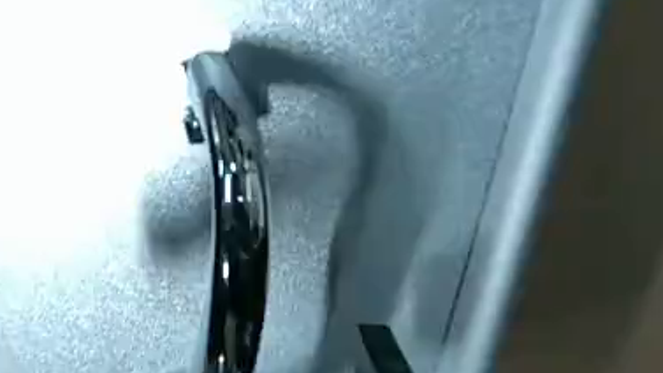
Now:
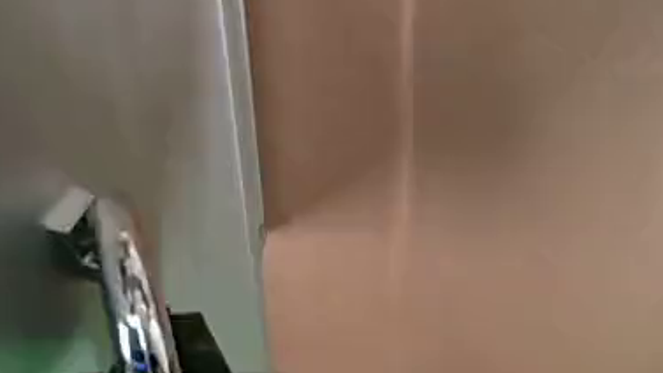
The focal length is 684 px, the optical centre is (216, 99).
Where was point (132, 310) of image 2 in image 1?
moved
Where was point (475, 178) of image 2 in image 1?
out of view
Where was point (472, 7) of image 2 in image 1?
out of view
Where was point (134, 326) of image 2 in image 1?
moved
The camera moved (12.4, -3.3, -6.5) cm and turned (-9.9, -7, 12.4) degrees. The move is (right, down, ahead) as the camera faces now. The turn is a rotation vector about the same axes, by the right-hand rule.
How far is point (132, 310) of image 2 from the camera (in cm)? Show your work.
In image 1: it moved, so can't triangulate
Estimated depth ~ 13.1 cm
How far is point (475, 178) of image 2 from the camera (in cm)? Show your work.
In image 1: out of view, so can't triangulate
Estimated depth ~ 34.2 cm
